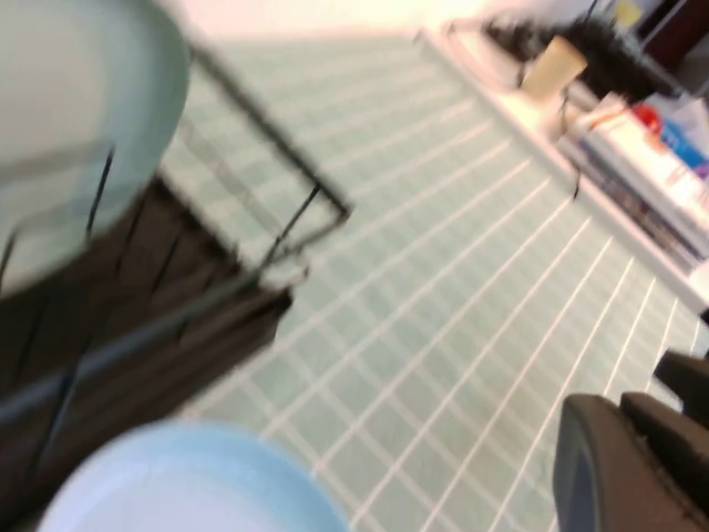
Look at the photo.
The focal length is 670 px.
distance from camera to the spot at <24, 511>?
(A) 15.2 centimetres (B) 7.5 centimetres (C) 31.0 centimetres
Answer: C
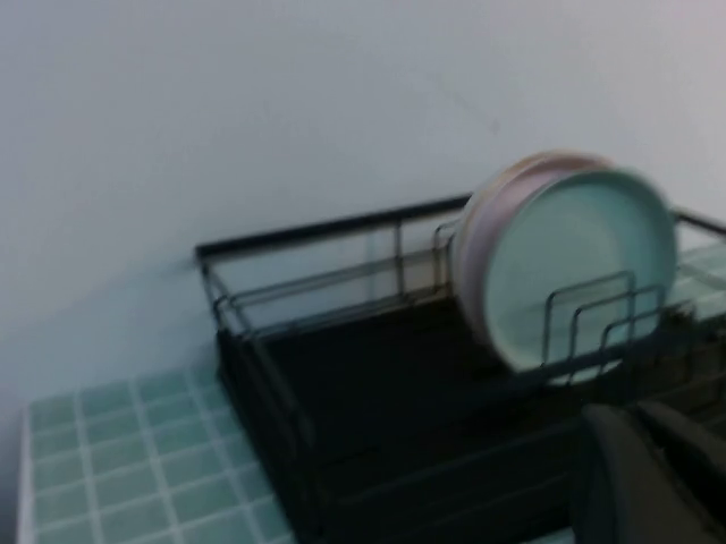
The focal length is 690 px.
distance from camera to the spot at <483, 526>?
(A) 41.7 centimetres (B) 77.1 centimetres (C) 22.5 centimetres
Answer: A
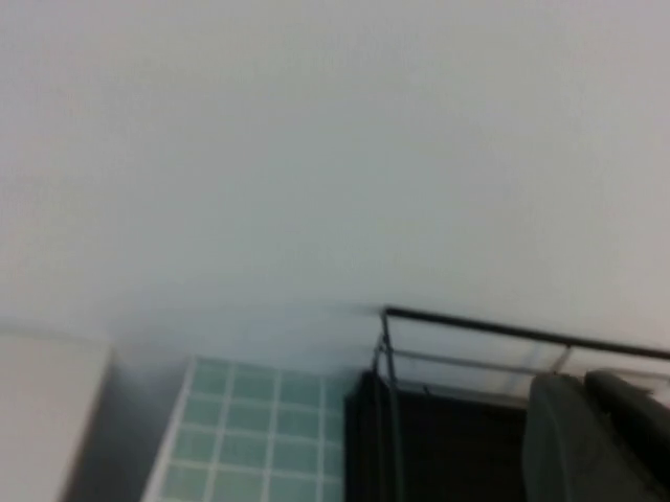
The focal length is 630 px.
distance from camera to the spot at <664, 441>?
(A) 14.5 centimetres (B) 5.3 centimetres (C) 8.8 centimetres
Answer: C
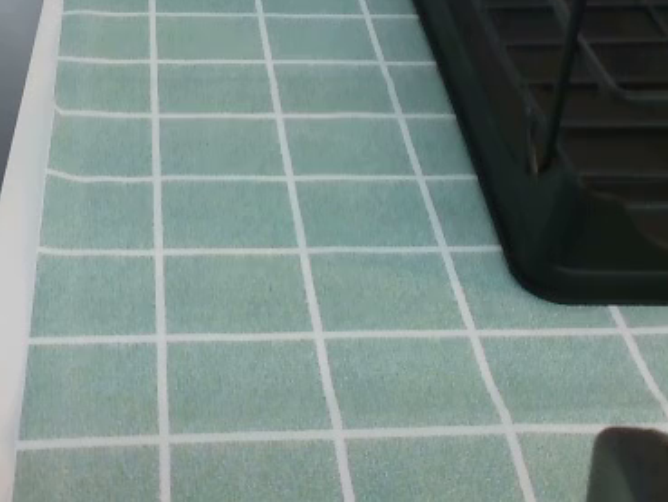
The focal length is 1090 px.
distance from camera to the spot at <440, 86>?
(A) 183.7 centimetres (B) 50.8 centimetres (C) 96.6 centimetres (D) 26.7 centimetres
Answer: B
